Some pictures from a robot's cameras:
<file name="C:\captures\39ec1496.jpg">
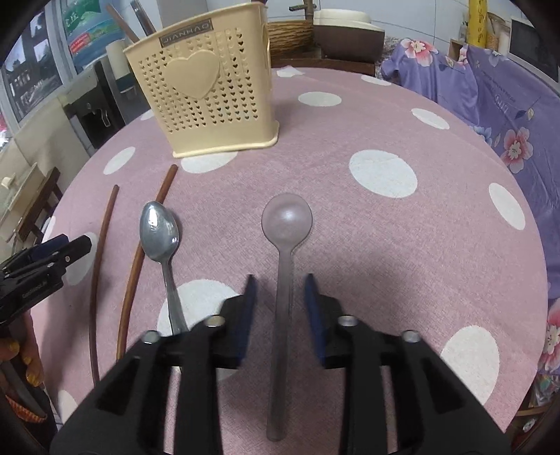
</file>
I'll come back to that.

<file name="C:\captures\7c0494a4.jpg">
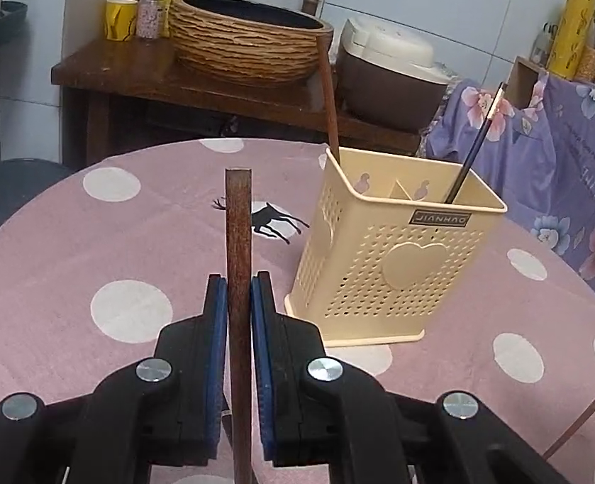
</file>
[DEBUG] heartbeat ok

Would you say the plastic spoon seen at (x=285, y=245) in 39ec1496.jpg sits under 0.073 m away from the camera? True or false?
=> False.
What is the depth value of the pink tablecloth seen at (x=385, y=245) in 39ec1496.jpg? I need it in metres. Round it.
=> The pink tablecloth seen at (x=385, y=245) in 39ec1496.jpg sits 0.14 m from the camera.
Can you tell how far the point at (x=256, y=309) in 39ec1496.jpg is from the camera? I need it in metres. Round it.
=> The distance between the camera and the point at (x=256, y=309) in 39ec1496.jpg comes out to 0.13 m.
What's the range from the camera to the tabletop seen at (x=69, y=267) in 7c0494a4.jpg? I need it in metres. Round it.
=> Measured from the camera, the tabletop seen at (x=69, y=267) in 7c0494a4.jpg is 0.35 m away.
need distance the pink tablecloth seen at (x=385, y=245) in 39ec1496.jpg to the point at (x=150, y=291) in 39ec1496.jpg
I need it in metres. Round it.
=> The segment joining the pink tablecloth seen at (x=385, y=245) in 39ec1496.jpg and the point at (x=150, y=291) in 39ec1496.jpg has a length of 0.18 m.
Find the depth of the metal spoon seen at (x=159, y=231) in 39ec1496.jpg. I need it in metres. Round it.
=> The estimated depth of the metal spoon seen at (x=159, y=231) in 39ec1496.jpg from the camera is 0.15 m.
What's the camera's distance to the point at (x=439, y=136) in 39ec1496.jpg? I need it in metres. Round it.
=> From where the picture was taken, the point at (x=439, y=136) in 39ec1496.jpg is about 0.22 m away.
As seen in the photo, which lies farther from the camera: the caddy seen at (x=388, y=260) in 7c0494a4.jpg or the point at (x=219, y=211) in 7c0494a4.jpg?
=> As for the caddy seen at (x=388, y=260) in 7c0494a4.jpg and the point at (x=219, y=211) in 7c0494a4.jpg, the farther away is the point at (x=219, y=211) in 7c0494a4.jpg.
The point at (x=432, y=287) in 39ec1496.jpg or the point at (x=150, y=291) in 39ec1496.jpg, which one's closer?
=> Looking at the point at (x=150, y=291) in 39ec1496.jpg and the point at (x=432, y=287) in 39ec1496.jpg, the camera sits closer to the point at (x=432, y=287) in 39ec1496.jpg.
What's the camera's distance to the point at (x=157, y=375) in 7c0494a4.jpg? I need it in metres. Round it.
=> The camera is separated from the point at (x=157, y=375) in 7c0494a4.jpg by 0.08 m.
